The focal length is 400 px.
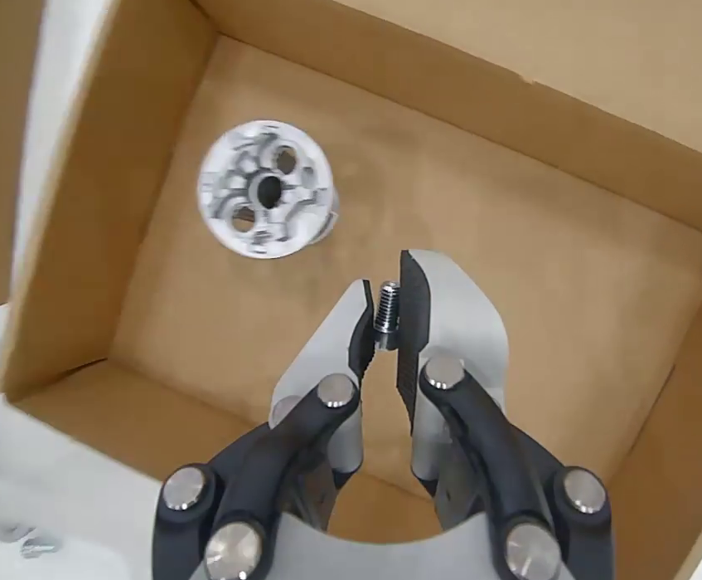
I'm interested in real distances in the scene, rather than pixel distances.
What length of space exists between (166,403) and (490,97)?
232mm

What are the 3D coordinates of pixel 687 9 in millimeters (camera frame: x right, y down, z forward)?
(121, -101, 115)

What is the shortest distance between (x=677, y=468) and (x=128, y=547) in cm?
33.0

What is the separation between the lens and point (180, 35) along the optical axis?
0.630 feet

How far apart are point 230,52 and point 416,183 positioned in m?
0.127

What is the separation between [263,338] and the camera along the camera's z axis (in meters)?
0.242

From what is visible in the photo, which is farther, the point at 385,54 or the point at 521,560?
the point at 385,54

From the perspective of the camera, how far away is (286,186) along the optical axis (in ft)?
0.536

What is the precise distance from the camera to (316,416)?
8.2 cm

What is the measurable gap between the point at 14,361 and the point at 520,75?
0.250m

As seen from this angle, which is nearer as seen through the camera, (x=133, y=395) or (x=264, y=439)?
(x=264, y=439)

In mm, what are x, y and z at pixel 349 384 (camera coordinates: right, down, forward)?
(0, 20, 86)

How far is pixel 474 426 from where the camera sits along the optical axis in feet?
0.251

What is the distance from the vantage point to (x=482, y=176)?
204 millimetres

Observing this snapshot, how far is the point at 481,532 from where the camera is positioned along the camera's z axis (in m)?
0.063

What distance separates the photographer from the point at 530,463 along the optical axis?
70 millimetres

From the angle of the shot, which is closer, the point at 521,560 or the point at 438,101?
the point at 521,560

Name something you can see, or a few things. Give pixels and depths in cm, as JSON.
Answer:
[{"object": "small threaded screw", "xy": [384, 321], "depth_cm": 11.3}, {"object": "round metal hub", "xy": [265, 189], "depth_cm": 16.5}]
